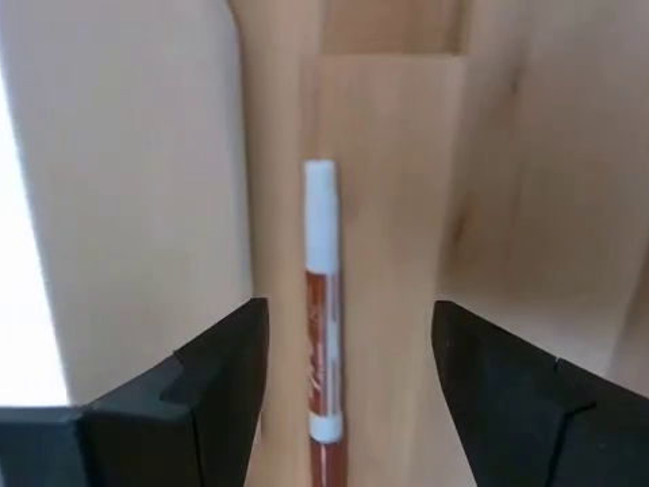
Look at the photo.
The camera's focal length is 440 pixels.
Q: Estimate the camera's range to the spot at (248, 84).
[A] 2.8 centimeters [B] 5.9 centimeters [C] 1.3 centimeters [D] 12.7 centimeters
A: D
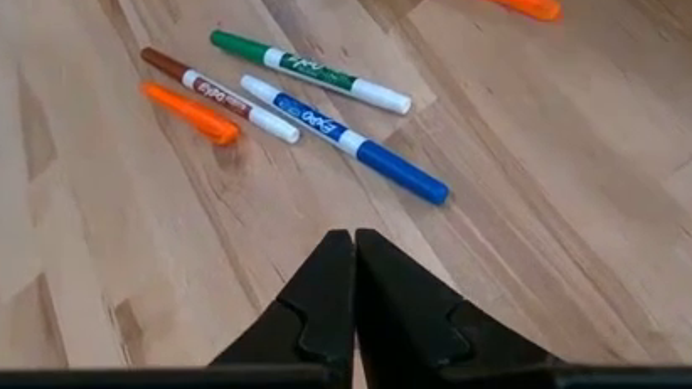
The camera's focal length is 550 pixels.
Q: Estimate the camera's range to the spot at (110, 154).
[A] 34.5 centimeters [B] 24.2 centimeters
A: A
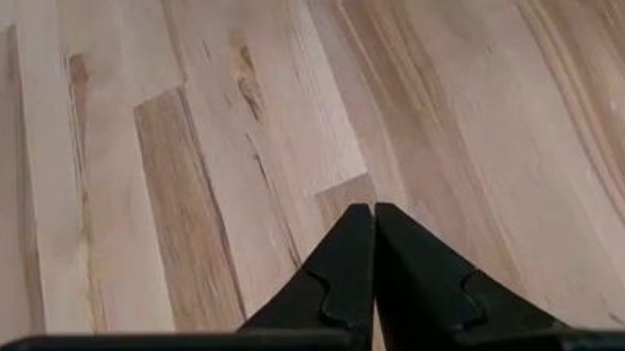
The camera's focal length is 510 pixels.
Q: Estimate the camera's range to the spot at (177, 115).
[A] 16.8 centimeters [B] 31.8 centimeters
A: B
